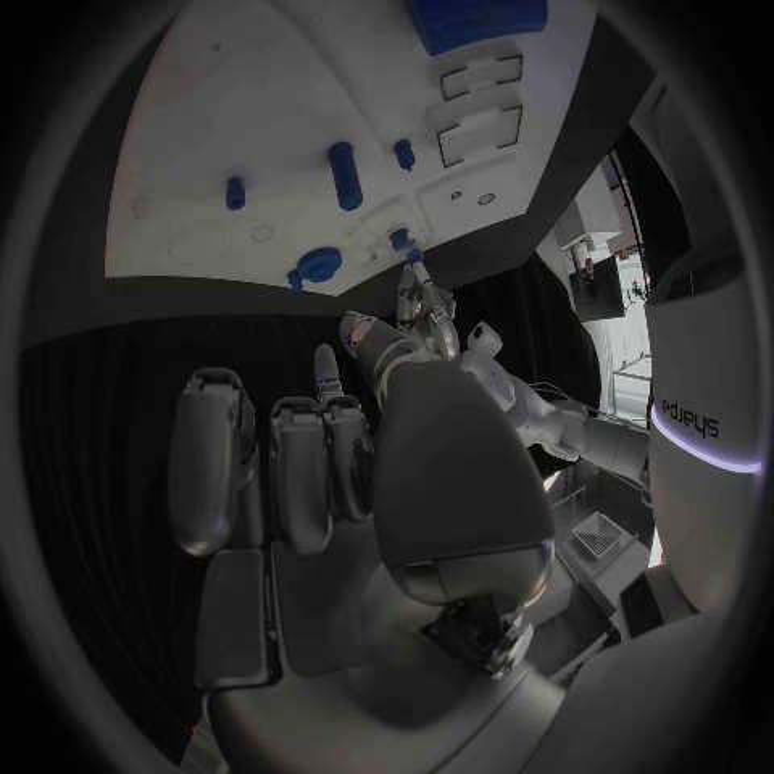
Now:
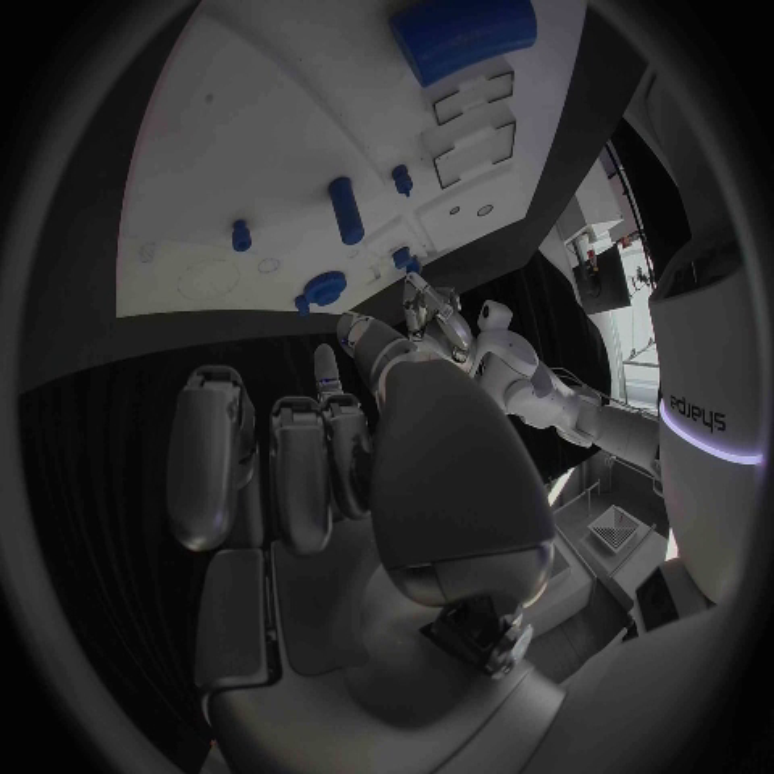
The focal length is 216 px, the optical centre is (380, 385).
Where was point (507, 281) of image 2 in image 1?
[503, 279]
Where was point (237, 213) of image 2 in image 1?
[234, 170]
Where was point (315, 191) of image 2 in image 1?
[315, 154]
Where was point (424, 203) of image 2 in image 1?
[426, 184]
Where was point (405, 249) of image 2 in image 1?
[403, 231]
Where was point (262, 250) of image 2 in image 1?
[256, 215]
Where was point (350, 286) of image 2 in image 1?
[345, 265]
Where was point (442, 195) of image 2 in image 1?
[444, 177]
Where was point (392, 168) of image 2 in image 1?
[395, 141]
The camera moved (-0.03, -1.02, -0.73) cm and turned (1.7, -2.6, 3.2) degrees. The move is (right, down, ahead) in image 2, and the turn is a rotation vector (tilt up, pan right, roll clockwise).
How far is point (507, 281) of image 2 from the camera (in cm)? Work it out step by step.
In image 1: (503, 279)
Lens distortion: too large to triangulate
Depth by eye ≈ 129.7 cm
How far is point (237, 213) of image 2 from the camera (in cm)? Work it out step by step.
In image 1: (234, 170)
Lens distortion: too large to triangulate
Depth by eye ≈ 10.4 cm
